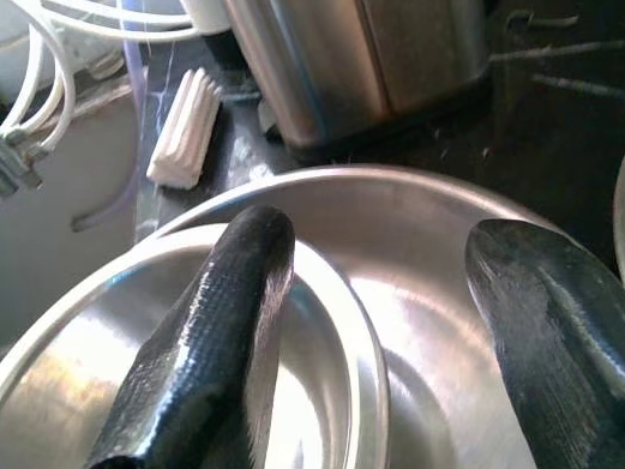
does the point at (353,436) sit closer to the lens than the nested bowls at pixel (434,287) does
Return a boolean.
true
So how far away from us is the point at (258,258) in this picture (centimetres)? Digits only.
7.5
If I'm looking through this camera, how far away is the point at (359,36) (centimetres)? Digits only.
19.5
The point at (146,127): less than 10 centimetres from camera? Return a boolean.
false
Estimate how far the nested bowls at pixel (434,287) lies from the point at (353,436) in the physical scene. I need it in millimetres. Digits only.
73
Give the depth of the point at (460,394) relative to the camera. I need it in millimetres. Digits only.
139
